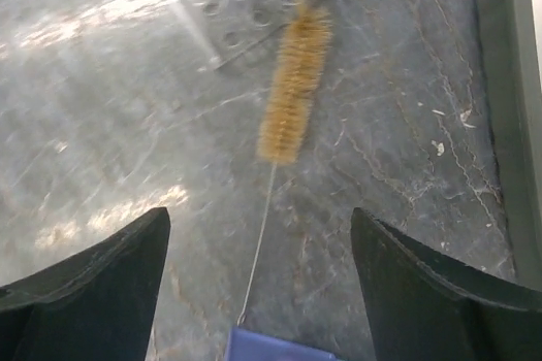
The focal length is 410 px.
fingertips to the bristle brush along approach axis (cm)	11.0
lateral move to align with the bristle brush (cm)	right: 2.5
